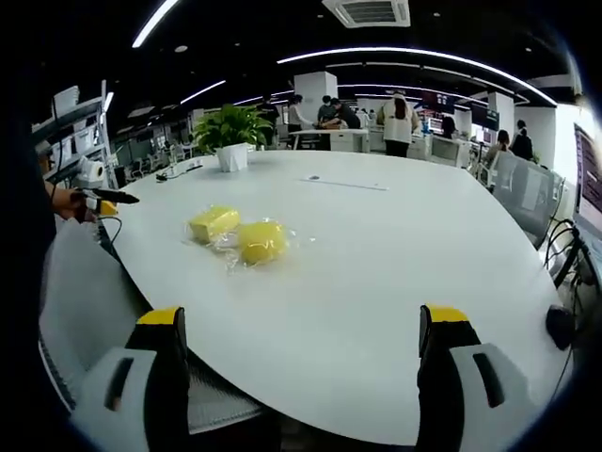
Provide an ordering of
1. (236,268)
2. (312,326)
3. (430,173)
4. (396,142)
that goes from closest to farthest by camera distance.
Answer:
(312,326), (236,268), (430,173), (396,142)

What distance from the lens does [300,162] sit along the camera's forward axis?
2.981 ft

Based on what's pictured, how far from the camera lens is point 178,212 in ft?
1.707

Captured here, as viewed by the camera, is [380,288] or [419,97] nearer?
[380,288]

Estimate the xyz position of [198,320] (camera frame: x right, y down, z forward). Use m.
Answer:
(-0.135, 0.126, 0.206)

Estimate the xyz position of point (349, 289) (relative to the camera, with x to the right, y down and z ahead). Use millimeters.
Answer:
(61, 88, 245)

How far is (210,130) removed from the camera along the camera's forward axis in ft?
2.477

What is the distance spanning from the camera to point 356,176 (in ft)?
2.193

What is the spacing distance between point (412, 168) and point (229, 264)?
0.834m

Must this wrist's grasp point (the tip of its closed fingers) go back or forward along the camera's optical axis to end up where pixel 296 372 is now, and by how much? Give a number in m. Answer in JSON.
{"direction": "forward", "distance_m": 0.025}

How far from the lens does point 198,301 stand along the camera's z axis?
0.234 m

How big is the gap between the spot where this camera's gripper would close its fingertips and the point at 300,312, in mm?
107

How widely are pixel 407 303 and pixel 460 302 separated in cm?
8.3

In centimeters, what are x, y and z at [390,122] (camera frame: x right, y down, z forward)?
(114.0, -129.4, 215.1)

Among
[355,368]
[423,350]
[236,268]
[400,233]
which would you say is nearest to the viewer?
[423,350]

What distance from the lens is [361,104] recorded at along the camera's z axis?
5488 millimetres

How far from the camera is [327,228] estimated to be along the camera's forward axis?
38.3cm

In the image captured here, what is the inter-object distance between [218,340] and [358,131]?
335.3cm

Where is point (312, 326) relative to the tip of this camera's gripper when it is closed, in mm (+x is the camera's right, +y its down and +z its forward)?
(0, 61, 74)

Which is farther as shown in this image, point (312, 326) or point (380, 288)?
point (380, 288)

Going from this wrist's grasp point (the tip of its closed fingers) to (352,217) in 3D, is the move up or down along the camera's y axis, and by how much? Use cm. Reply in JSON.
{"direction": "up", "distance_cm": 6.8}

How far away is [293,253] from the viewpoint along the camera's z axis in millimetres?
320

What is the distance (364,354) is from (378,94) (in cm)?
700.3

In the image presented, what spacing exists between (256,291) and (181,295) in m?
0.122

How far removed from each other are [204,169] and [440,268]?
1.214m

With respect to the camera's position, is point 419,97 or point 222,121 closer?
point 222,121

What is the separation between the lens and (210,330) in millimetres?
194
